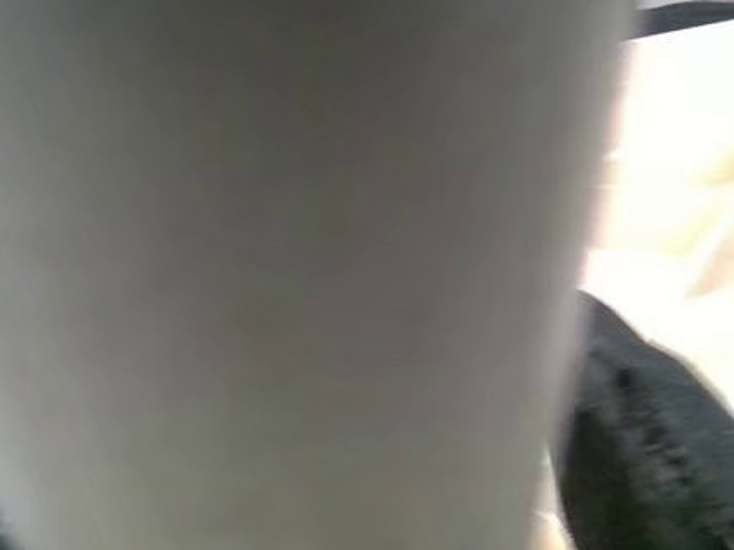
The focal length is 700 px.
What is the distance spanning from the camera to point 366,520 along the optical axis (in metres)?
0.06

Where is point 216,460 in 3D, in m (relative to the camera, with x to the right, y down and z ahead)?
(-0.011, 0.014, 0.052)

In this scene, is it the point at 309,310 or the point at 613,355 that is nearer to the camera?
the point at 309,310

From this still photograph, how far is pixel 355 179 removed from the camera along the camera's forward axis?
0.136ft

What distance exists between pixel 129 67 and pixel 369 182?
1.5 cm

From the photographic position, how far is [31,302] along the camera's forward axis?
0.151ft

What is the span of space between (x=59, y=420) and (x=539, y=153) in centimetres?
4.0

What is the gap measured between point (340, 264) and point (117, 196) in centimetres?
1.4

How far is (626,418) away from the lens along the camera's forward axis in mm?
68

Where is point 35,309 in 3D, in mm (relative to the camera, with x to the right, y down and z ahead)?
(-23, 2, 46)

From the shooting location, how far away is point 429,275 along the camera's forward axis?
0.04 metres

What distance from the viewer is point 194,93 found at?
0.04m

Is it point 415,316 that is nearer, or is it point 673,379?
point 415,316

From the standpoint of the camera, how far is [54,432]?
0.174ft

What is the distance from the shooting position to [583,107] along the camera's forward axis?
46 millimetres

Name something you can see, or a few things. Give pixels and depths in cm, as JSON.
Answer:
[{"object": "pale leg", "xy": [216, 233], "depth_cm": 4.2}]
